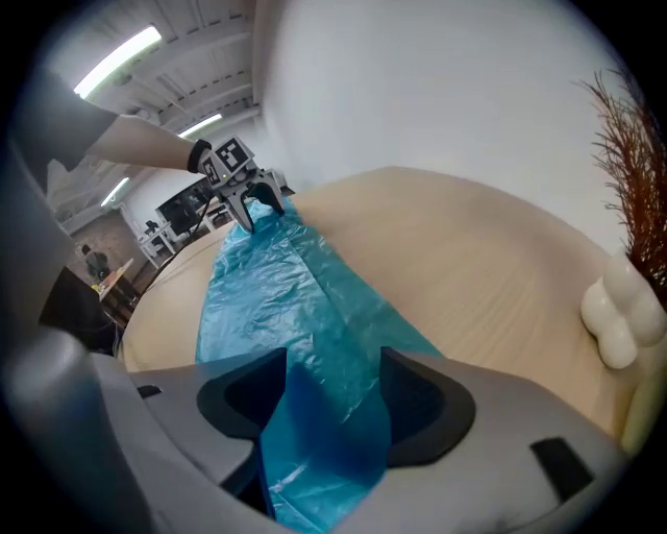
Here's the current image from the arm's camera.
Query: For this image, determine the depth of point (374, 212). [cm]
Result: Approximately 27.4 centimeters.
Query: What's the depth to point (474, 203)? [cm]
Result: 23.5 centimeters or so.
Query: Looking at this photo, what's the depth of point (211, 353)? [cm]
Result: Around 11.6 centimeters.
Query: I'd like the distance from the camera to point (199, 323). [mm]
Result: Estimated at 160 millimeters.
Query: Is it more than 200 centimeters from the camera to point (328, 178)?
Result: nope
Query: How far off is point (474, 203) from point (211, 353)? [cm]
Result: Somewhere around 46.1 centimeters.
